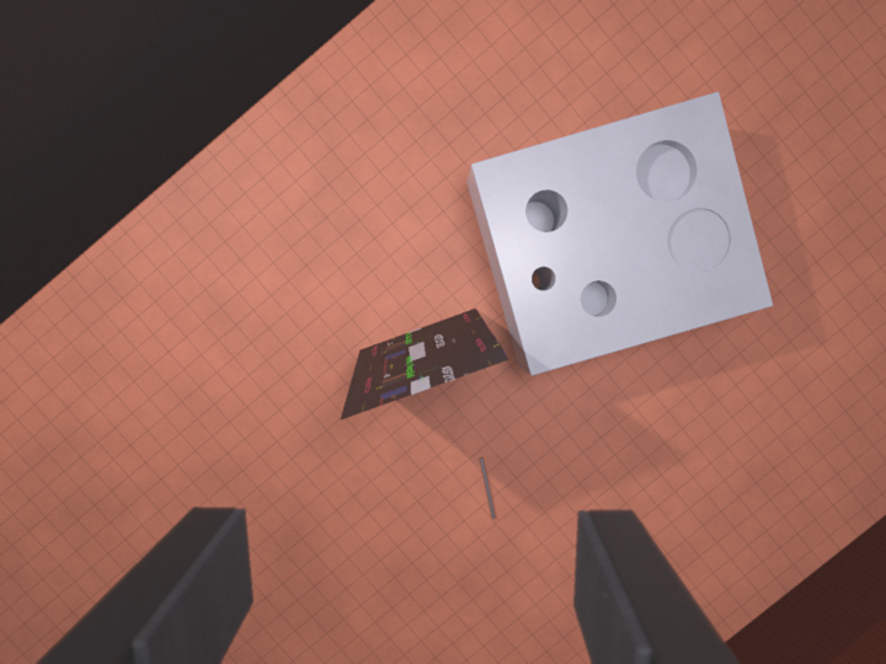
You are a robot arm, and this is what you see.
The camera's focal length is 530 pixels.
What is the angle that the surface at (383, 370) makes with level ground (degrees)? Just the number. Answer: 79
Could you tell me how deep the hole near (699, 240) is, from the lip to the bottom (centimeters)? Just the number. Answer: 0.3
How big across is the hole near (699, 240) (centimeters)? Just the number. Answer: 5.2
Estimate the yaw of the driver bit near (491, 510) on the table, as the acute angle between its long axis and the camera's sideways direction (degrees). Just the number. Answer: 78
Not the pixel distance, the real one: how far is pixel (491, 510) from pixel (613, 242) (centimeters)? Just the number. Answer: 27.2
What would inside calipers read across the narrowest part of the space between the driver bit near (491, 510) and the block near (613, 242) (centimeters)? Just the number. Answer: 9.4
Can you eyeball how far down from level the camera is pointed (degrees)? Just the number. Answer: 87
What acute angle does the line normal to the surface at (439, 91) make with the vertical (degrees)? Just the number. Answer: 0
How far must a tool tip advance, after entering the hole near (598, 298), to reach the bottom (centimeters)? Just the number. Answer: 2.4
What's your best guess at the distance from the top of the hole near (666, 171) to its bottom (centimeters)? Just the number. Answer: 1.2
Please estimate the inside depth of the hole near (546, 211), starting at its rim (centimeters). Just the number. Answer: 5.3
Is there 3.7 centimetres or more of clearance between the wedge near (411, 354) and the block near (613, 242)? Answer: no
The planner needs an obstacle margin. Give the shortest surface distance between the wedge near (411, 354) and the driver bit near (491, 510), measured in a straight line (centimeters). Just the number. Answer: 10.3
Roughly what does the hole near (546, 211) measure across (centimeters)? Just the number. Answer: 3.4
